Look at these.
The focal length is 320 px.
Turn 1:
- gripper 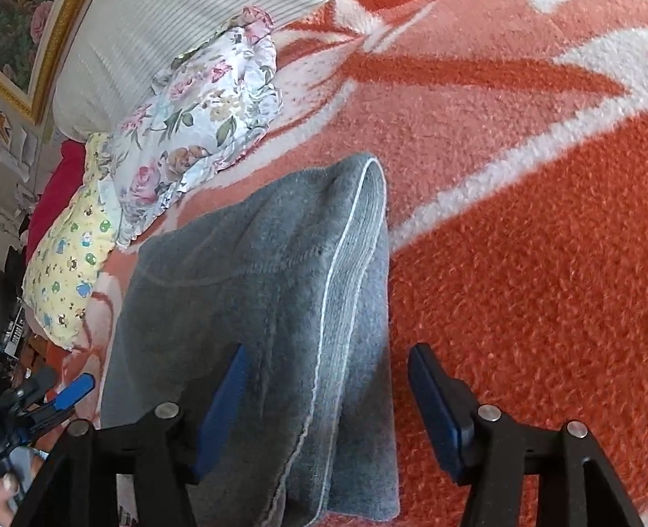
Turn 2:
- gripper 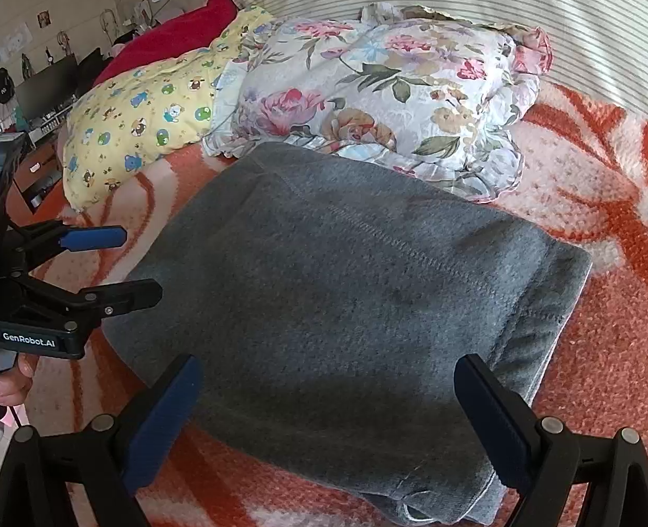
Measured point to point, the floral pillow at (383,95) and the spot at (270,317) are 25.7 cm apart.
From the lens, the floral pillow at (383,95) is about 30.1 cm away.
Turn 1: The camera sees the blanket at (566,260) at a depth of 10.7 cm.
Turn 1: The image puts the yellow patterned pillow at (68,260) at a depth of 52.1 cm.
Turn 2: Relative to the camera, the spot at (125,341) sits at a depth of 19.1 cm.
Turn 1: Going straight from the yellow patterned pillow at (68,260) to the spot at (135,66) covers 42.0 cm.
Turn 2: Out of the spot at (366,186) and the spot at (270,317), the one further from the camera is the spot at (366,186).
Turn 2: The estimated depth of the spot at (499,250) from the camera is 15.7 cm.
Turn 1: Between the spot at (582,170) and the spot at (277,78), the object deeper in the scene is the spot at (277,78).
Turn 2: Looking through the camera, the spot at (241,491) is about 15.5 cm away.
